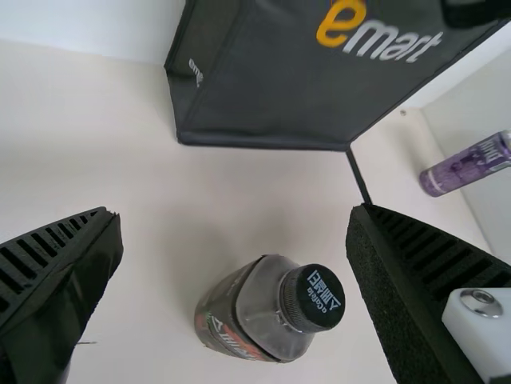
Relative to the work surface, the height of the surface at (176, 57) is 2.6cm.
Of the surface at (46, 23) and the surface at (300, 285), the surface at (46, 23) is lower.
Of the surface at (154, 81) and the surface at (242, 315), the surface at (242, 315) is higher.
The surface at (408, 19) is 22.0cm above the work surface.
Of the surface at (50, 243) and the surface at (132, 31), the surface at (50, 243) is higher.
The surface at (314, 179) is 0.0cm above the work surface.
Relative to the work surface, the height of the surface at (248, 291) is 11.6cm.
